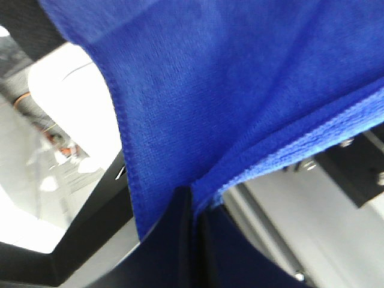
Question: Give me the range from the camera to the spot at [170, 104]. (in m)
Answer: 0.137 meters

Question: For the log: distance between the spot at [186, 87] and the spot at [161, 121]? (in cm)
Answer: 2.0 centimeters

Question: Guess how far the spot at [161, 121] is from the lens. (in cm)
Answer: 13.6 centimeters

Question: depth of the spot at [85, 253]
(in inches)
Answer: 9.9 inches

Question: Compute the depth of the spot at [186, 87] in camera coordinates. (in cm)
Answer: 13.9 centimeters

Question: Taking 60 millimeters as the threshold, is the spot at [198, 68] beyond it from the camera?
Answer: yes

